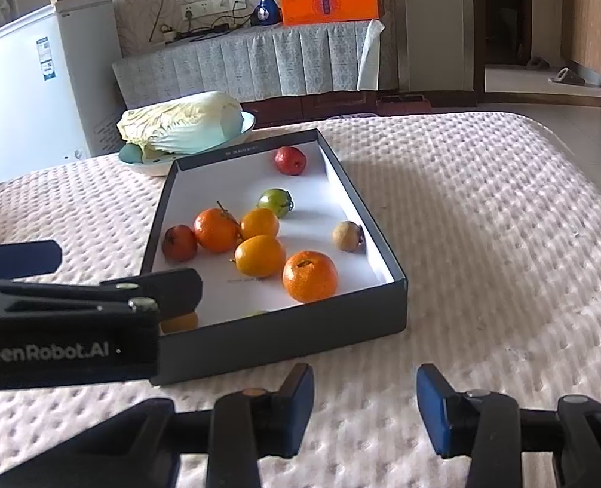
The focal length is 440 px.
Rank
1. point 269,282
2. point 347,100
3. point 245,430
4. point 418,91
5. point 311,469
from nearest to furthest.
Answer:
point 245,430
point 311,469
point 269,282
point 347,100
point 418,91

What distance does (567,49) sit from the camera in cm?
275.4

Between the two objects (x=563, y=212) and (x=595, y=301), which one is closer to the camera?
(x=595, y=301)

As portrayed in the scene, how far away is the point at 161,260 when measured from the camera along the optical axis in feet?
1.197

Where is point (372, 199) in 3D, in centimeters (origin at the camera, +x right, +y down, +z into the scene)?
(7.0, -4.5, 43.3)

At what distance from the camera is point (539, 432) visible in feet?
0.249

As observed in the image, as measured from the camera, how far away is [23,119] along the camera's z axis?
1.754 m

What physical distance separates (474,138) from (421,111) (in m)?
1.523

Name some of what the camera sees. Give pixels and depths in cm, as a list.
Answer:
- box (298, 328): 25.6 cm

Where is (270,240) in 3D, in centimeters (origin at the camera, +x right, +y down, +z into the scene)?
(-2.2, -0.3, 33.5)

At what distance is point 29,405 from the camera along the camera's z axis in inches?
10.30

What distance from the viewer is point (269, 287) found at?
331 millimetres

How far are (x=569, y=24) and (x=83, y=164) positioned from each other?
135.10 inches

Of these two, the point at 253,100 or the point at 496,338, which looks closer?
the point at 496,338

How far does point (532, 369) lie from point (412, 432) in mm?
81

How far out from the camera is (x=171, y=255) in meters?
0.370

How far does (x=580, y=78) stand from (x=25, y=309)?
10.872ft

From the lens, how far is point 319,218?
0.408 m
